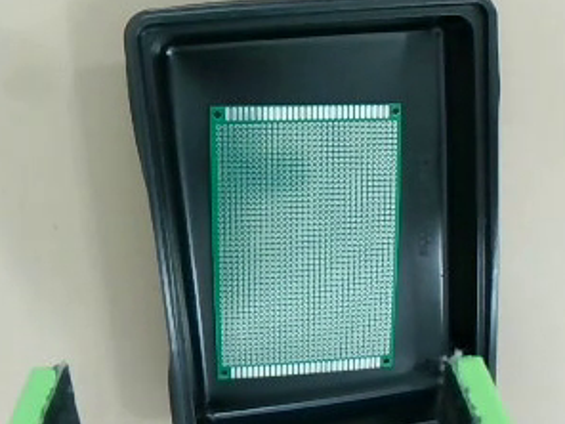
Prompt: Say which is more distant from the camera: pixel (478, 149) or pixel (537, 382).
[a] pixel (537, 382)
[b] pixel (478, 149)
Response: a

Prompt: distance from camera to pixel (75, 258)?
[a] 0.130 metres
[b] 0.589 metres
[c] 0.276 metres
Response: c

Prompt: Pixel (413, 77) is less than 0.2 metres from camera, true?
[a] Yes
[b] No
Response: b

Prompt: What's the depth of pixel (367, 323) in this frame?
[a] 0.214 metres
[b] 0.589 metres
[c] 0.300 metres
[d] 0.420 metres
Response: c

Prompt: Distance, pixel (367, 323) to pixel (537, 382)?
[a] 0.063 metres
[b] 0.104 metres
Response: b

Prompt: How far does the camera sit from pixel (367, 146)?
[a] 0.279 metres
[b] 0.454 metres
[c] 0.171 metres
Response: a

